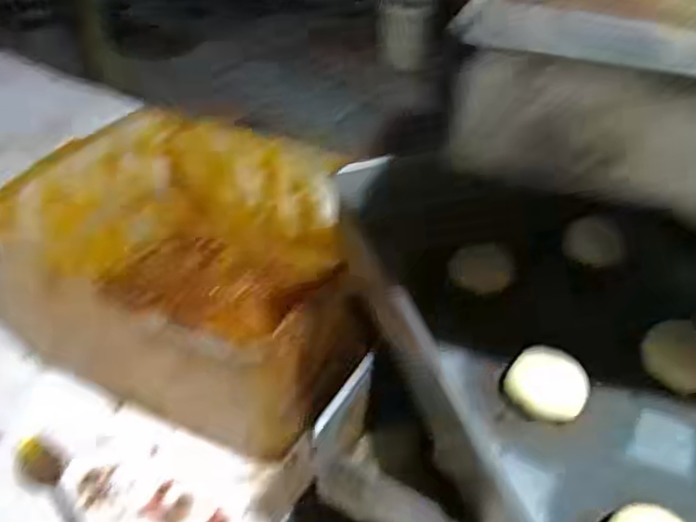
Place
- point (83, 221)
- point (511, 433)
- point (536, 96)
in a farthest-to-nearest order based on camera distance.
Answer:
point (83, 221), point (511, 433), point (536, 96)

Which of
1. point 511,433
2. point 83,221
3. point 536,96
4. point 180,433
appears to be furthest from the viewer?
point 83,221

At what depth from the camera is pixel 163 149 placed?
0.84 m

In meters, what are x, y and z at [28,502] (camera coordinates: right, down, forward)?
(-0.301, 0.228, 0.614)

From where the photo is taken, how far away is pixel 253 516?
0.59 meters

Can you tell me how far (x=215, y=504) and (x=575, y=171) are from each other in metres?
0.49

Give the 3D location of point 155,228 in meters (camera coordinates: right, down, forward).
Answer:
(-0.269, -0.046, 0.906)

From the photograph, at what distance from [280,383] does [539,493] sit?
11.04 inches

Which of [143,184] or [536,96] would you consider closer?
[536,96]

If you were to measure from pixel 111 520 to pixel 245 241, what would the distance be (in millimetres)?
369

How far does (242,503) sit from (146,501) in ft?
0.30

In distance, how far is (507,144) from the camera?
0.27 metres

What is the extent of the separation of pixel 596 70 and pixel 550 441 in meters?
0.24

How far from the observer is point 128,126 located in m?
0.79

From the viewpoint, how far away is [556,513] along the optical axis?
13.91 inches

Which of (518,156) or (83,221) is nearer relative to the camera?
(518,156)

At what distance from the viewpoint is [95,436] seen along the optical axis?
671 millimetres

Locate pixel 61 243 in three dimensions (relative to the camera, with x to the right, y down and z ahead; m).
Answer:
(-0.323, -0.019, 0.735)

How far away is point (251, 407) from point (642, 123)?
0.43 metres

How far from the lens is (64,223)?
734mm

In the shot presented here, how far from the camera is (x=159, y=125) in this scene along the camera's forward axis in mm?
825

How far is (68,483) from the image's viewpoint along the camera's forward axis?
62.5 cm
